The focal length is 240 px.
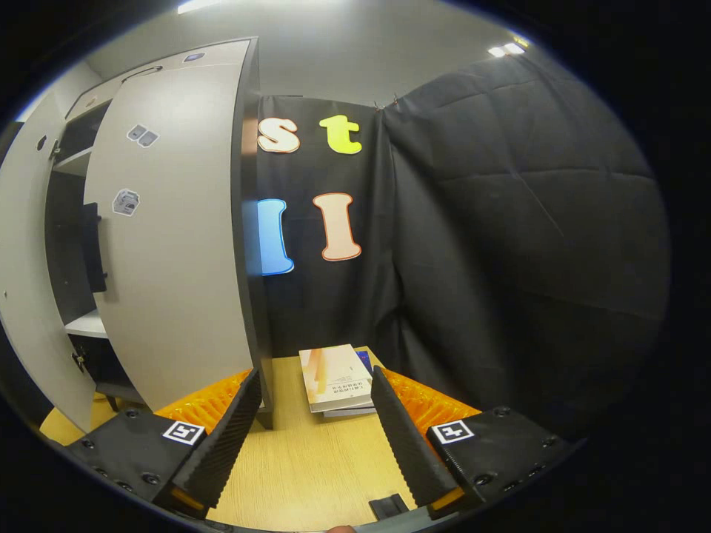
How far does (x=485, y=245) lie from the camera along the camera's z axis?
0.692 metres

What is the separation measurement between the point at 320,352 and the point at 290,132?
99.3 centimetres

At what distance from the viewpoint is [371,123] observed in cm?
102.9

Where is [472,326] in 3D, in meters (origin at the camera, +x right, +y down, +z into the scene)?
(0.429, 0.236, 0.744)

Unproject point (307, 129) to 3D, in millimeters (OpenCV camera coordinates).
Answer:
(-182, -702, 873)

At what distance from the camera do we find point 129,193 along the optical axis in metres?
0.227

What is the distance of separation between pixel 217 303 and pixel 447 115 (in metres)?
1.024

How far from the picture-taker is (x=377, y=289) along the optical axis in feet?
3.458

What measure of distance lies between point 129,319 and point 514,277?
3.142 ft

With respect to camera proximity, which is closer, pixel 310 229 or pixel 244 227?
pixel 244 227

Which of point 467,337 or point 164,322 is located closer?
point 164,322

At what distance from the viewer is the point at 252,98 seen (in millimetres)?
385

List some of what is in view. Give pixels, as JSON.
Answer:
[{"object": "bench", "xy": [300, 459]}, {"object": "cabinet shelf", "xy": [85, 324]}]

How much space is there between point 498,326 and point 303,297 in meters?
0.728

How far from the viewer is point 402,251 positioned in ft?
3.389

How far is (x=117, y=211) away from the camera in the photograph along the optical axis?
8.70 inches

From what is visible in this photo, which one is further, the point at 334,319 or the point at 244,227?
the point at 334,319

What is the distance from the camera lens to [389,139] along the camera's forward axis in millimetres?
1027
